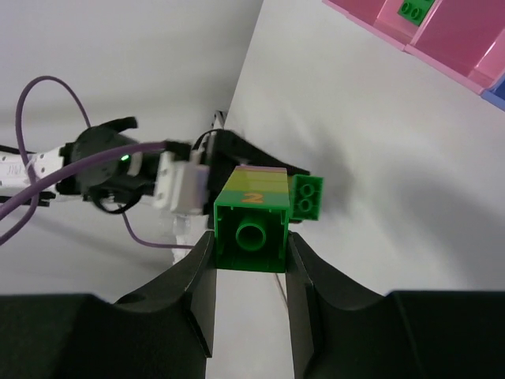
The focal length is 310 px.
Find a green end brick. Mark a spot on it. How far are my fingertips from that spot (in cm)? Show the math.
Where the fingertips would meet: at (252, 238), depth ~ 14.9 cm
Green end brick: at (308, 187), depth ~ 32.3 cm
Ahead = object depth - fingertip depth = 32.3 - 14.9 = 17.4 cm
Right of the fingertips ~ 5.5 cm
Down from the fingertips ~ -2.8 cm
Distance = sqrt(ahead**2 + right**2 + down**2) = sqrt(17.4**2 + 5.5**2 + (-2.8)**2) = 18.5 cm
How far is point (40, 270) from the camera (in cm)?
118.9
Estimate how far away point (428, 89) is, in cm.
28.7
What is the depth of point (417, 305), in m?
0.037
